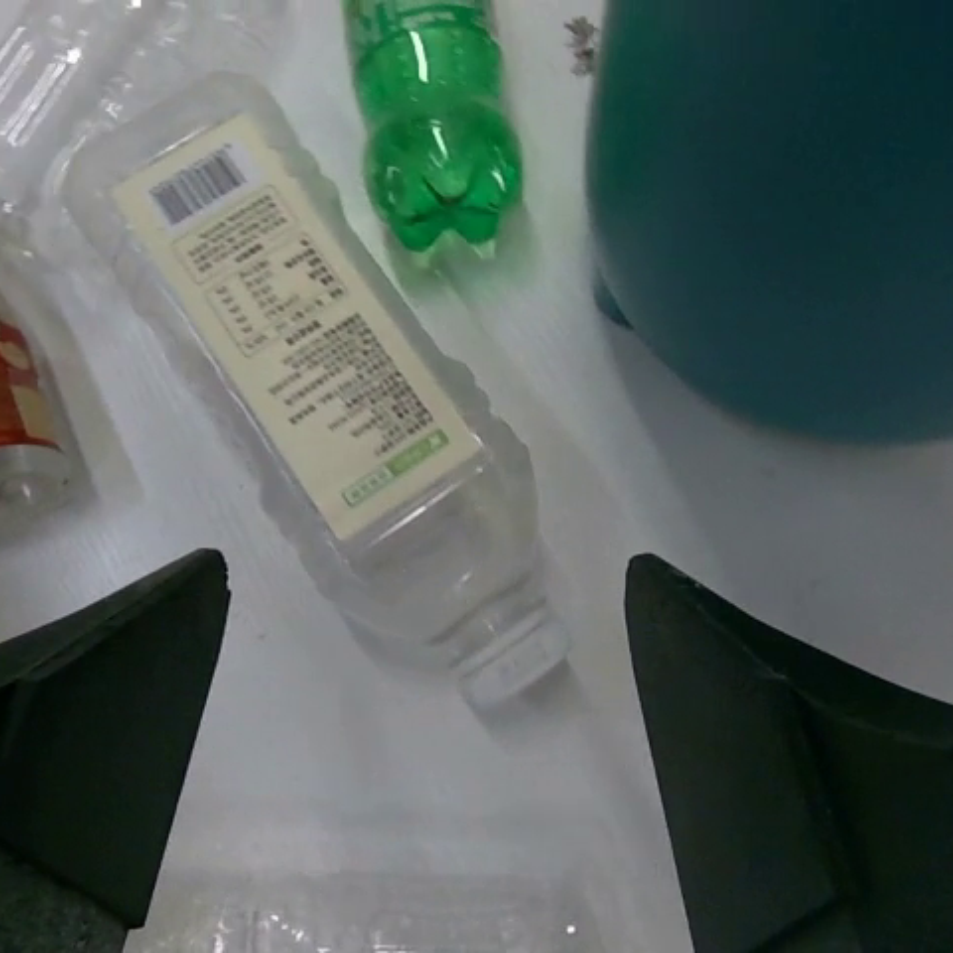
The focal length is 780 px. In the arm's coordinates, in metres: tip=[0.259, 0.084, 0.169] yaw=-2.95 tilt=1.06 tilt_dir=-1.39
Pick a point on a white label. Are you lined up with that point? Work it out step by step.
White label: pixel (352, 408)
Where the gripper would land, going straight down: (431, 590)
Gap right in the picture ≈ -0.024 m
Gap up in the picture ≈ 0.055 m
Picture right, in the arm's axes = (cos(yaw), sin(yaw)) = (cos(-2.95), sin(-2.95)) = (-0.982, -0.190)
Picture up, in the arm's axes = (-sin(yaw), cos(yaw)) = (0.190, -0.982)
Move = gap right × picture right + gap up × picture up = -0.024 × (-0.982, -0.190) + 0.055 × (0.190, -0.982) = (0.034, -0.049) m
Target = tip + move = (0.259, 0.084) + (0.034, -0.049) = (0.293, 0.035) m
Length of the move = √(0.034² + (-0.049)²) = 0.060 m
Lined up (within 0.02 m)? 0.060 ≥ 0.02, so no
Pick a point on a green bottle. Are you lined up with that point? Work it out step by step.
Green bottle: pixel (445, 157)
Where the gripper would land, going straight down: (431, 590)
Gap right in the picture ≈ 0.004 m
Gap up in the picture ≈ 0.157 m
Picture right, in the arm's axes = (cos(yaw), sin(yaw)) = (cos(-2.95), sin(-2.95)) = (-0.982, -0.190)
Picture up, in the arm's axes = (-sin(yaw), cos(yaw)) = (0.190, -0.982)
Move = gap right × picture right + gap up × picture up = 0.004 × (-0.982, -0.190) + 0.157 × (0.190, -0.982) = (0.026, -0.155) m
Target = tip + move = (0.259, 0.084) + (0.026, -0.155) = (0.285, -0.071) m
Length of the move = √(0.026² + (-0.155)²) = 0.157 m
Lined up (within 0.02 m)? 0.157 ≥ 0.02, so no
